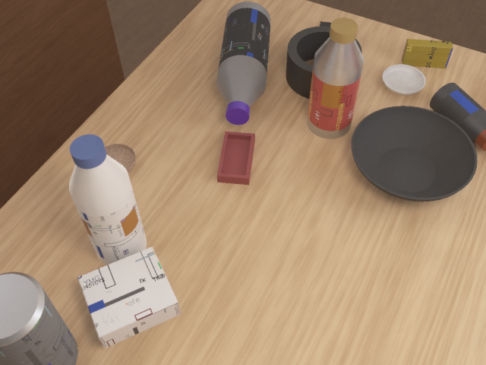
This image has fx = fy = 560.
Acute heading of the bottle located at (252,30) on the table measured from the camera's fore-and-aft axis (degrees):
5
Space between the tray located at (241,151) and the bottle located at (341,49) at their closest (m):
0.07
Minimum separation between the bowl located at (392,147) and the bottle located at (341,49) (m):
0.02
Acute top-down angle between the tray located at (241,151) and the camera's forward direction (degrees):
7
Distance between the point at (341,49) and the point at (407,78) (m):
0.20
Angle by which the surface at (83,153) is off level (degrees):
0
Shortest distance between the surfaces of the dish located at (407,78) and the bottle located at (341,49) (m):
0.07
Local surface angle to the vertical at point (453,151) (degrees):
46
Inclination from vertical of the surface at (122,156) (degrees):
90
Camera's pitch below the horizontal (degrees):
52
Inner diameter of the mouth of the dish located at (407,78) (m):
0.06
